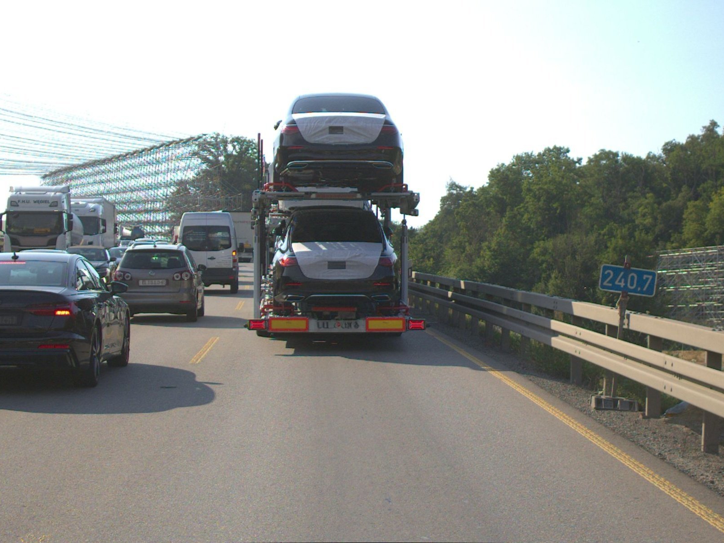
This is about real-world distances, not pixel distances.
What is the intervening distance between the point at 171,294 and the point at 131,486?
67.2 ft

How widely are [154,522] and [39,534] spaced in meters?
0.67

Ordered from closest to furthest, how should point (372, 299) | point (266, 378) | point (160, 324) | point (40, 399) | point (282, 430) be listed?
1. point (282, 430)
2. point (40, 399)
3. point (266, 378)
4. point (372, 299)
5. point (160, 324)

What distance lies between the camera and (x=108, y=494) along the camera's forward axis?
9.64 metres

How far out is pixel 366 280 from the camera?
851 inches

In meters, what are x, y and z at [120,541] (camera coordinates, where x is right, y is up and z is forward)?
(-1.25, -1.39, 8.04)

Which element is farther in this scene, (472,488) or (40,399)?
(40,399)

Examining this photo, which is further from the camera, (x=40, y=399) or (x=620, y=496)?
(x=40, y=399)

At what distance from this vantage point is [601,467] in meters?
10.9

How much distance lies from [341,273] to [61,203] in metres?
42.1

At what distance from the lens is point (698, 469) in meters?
11.3

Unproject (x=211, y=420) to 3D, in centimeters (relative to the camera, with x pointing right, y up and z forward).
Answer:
(-131, -129, 1355)

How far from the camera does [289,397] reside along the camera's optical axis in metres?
15.6

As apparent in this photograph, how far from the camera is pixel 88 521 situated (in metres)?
8.57

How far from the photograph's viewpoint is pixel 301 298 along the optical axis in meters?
21.7

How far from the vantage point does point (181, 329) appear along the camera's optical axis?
91.4 feet

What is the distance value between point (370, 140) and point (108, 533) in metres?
13.7

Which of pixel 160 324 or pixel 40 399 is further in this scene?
pixel 160 324

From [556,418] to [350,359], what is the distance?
7.07 meters

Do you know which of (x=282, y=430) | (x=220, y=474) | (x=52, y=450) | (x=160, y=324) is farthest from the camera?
(x=160, y=324)

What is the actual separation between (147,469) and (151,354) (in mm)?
10968

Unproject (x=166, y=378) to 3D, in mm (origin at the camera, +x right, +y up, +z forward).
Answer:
(-2225, -1215, 17637)

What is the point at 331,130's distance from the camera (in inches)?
846
